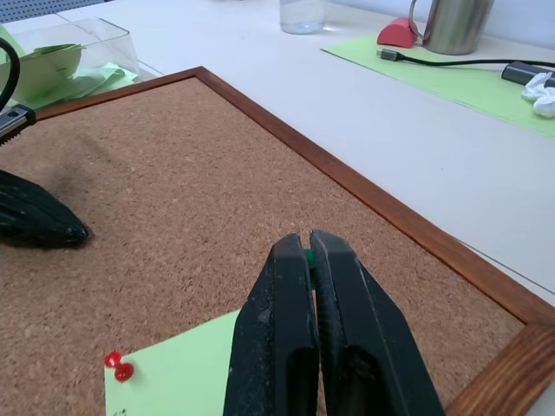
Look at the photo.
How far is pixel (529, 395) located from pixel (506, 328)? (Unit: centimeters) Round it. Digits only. 3
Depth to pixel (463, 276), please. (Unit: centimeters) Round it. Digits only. 17
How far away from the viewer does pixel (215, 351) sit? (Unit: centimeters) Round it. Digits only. 15
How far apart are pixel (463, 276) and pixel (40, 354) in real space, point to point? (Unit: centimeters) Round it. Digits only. 20
